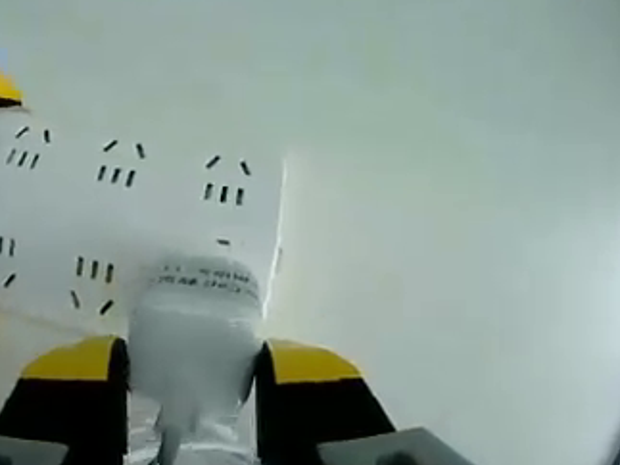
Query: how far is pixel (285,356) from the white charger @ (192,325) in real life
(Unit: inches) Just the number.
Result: 1.0
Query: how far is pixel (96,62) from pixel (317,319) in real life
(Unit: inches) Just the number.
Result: 7.0
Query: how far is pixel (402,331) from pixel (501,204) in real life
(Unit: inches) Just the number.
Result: 3.7
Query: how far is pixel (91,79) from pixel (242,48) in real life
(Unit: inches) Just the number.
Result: 3.4
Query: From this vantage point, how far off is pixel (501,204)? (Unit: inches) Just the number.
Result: 8.8
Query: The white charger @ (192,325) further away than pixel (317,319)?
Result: no
